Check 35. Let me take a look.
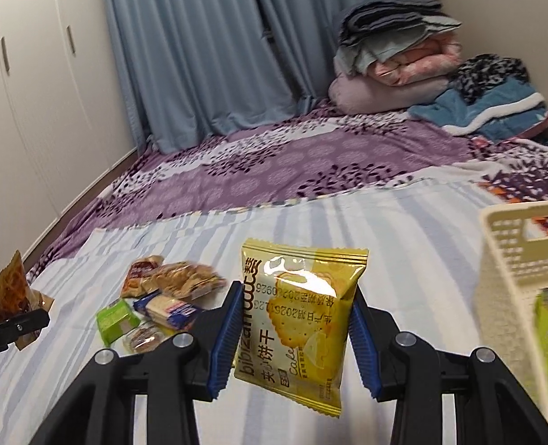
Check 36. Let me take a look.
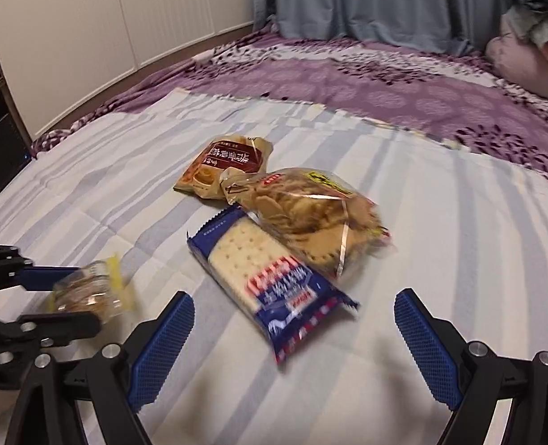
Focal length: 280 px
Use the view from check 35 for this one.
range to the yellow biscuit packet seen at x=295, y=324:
10 centimetres
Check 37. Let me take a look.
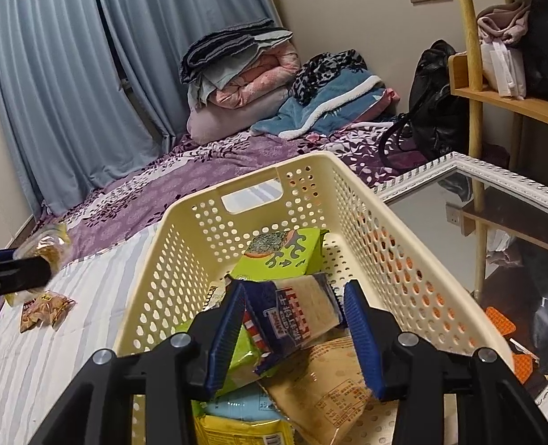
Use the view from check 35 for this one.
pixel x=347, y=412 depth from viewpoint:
18 centimetres
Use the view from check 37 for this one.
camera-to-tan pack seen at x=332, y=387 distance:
13 centimetres
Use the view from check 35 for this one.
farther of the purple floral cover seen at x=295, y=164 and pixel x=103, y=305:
the purple floral cover seen at x=295, y=164
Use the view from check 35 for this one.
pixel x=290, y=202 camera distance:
68 centimetres
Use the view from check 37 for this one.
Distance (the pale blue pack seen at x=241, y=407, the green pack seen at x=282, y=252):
16 centimetres
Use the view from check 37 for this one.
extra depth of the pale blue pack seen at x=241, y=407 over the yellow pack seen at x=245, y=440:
2 centimetres
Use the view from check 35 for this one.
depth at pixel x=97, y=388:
5 centimetres
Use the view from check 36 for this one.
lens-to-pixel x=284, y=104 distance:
57 centimetres
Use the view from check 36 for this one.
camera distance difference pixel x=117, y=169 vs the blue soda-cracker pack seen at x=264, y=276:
18 centimetres
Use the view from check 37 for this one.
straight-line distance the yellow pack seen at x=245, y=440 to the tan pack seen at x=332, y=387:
6 centimetres
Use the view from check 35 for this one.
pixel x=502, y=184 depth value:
49 centimetres
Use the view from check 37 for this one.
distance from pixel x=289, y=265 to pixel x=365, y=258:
7 centimetres
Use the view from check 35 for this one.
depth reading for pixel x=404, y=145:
77 centimetres
